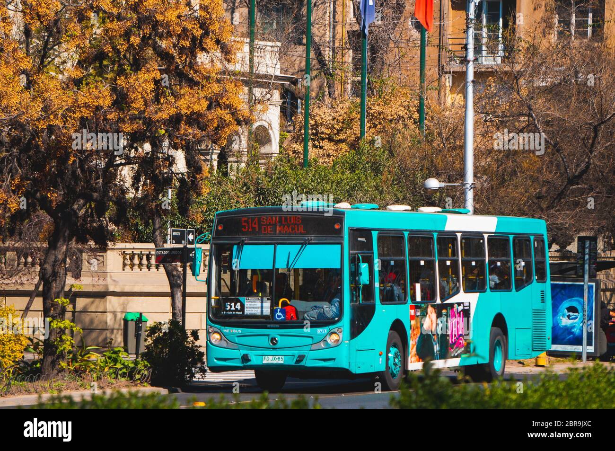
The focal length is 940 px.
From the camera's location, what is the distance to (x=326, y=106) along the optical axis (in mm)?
41875

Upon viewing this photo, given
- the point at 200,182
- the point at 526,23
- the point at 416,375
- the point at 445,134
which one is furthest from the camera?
the point at 526,23

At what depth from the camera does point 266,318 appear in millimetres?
15516

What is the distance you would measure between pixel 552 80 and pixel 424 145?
467cm

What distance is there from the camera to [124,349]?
2312 centimetres

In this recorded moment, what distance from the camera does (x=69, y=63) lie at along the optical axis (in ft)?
83.7

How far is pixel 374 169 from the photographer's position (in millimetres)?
32750

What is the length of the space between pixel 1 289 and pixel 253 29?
13.9 m

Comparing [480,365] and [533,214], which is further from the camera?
[533,214]

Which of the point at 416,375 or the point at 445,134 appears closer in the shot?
the point at 416,375

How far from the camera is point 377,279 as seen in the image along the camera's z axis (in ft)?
52.0

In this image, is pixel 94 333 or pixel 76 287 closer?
pixel 76 287

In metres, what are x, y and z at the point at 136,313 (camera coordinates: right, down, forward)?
(-4.48, 2.31, 24.50)

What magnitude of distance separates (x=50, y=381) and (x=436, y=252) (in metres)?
7.32

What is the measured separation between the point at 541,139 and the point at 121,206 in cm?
1255

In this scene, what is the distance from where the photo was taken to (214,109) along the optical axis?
18781 millimetres

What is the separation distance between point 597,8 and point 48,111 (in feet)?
85.8

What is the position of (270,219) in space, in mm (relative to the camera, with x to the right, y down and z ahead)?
(-629, -96, 15828)

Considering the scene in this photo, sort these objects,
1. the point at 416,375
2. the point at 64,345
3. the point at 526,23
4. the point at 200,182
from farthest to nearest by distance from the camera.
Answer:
the point at 526,23, the point at 200,182, the point at 64,345, the point at 416,375

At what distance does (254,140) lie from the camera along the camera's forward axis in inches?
1435

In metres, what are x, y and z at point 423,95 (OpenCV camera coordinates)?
(3.89, -4.38, 31.48)

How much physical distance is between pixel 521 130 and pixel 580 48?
476 cm

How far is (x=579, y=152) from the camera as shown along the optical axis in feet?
85.1
